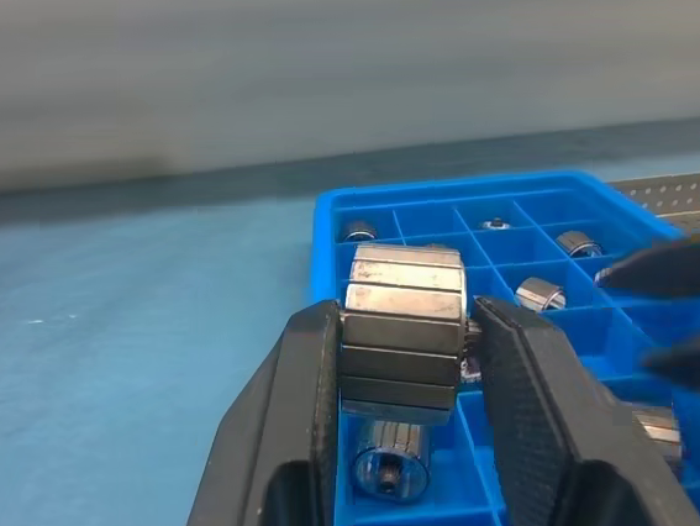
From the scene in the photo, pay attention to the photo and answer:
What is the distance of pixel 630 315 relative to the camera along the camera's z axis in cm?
26.1

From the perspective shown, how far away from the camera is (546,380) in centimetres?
6.6

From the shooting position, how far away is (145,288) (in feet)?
1.35

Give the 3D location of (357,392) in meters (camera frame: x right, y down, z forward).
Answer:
(0.001, 0.025, 0.095)

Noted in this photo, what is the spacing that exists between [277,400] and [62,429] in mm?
269

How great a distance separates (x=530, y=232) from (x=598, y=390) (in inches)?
12.28

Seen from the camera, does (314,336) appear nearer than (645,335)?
Yes

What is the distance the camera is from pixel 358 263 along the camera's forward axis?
98mm

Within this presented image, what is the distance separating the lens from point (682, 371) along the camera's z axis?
0.15 metres

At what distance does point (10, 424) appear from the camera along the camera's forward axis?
0.28m

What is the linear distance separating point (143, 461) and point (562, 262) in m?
0.27

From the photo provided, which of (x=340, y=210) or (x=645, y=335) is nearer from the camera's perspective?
(x=645, y=335)

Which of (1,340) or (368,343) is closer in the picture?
(368,343)

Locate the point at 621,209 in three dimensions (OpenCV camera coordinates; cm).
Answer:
(19.2, -3.8, 33.8)

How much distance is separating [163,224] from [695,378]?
0.51m

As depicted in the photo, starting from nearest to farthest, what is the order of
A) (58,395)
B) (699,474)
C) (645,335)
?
(699,474) < (645,335) < (58,395)

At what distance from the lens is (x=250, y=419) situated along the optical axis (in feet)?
0.21

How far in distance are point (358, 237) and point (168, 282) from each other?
170 mm

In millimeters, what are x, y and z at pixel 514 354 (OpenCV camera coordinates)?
(26, 15, 75)

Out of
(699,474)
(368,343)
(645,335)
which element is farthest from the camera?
(645,335)

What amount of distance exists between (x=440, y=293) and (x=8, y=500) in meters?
0.26

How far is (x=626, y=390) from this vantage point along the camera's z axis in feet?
0.70

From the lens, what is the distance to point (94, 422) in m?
0.27
